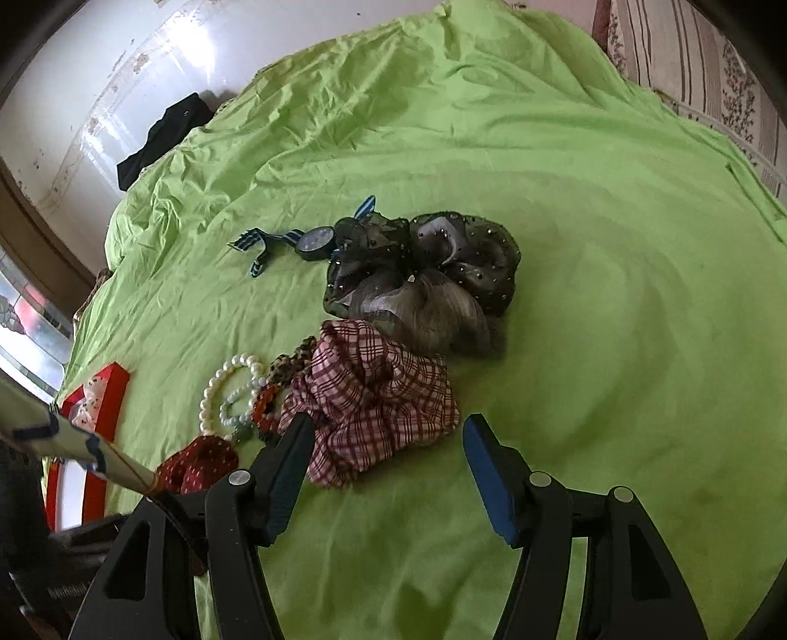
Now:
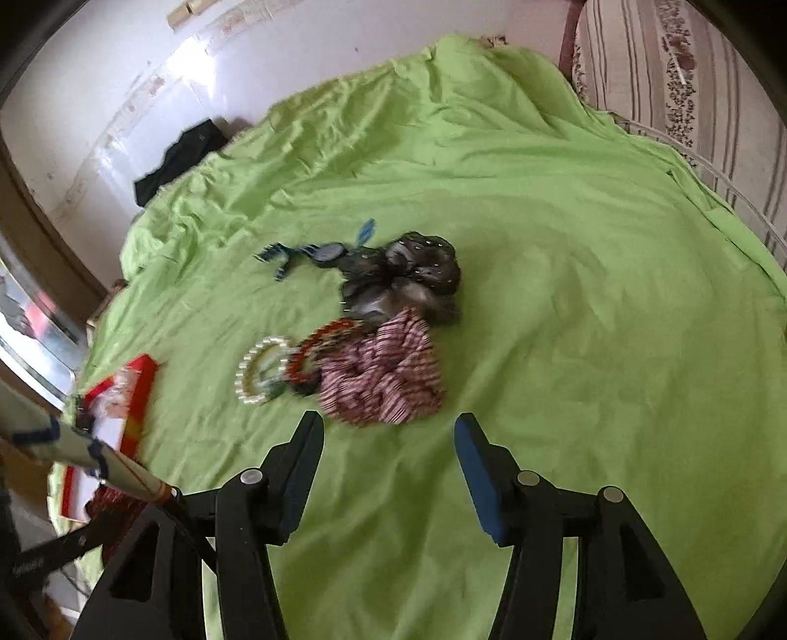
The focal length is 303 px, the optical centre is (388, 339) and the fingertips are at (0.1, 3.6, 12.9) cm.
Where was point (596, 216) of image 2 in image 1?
[660, 208]
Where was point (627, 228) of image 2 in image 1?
[699, 227]
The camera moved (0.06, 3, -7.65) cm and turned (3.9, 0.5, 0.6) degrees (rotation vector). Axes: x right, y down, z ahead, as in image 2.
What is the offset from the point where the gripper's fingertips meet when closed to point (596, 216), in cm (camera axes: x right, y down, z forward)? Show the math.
Same point in image 1: (660, 208)
Lens distortion: too large to triangulate
Depth: about 22.0 cm
Right of the camera: about 19.8 cm
Down from the camera: about -11.7 cm
Offset = (right, down, depth) - fingertips = (19.8, -11.7, 22.0) - (0.1, 3.6, 12.9) = (19.7, -15.3, 9.1) cm
Between the fingers? no
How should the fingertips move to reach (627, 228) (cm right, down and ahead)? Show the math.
Same point in image 1: (699, 227)
Lens distortion: too large to triangulate
Depth: about 19.6 cm
Right of the camera: about 21.7 cm
Down from the camera: about -10.1 cm
Offset = (right, down, depth) - fingertips = (21.7, -10.1, 19.6) - (0.1, 3.6, 12.9) = (21.6, -13.7, 6.7) cm
Between the fingers? no
